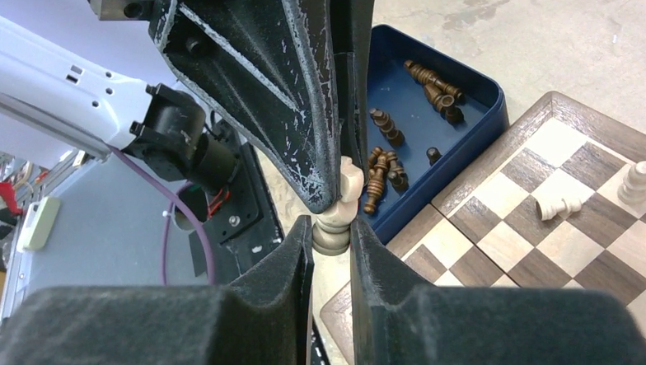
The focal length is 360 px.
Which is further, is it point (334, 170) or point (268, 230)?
point (268, 230)

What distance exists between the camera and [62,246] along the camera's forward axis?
25.73 inches

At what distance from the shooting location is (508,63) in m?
0.36

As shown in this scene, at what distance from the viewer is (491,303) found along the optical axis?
32mm

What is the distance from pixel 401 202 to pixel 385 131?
3.74 inches

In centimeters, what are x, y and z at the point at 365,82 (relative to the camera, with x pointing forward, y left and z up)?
(12.1, -1.4, 3.4)

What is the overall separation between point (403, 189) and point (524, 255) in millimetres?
127

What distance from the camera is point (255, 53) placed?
114 millimetres

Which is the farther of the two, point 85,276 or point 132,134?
point 85,276

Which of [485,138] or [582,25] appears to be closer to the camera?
[485,138]

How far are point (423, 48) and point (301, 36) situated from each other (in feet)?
0.95

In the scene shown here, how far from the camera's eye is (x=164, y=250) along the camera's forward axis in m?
0.50

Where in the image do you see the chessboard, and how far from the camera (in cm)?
(574, 254), 24.3 cm

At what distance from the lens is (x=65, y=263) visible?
0.63 meters

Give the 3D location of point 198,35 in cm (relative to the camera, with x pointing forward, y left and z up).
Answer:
(12.2, 4.2, 5.0)

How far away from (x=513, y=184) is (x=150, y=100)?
14.07 inches

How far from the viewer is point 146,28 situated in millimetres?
604

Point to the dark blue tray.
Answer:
[475,126]

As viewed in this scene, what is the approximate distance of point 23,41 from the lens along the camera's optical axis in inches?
12.22
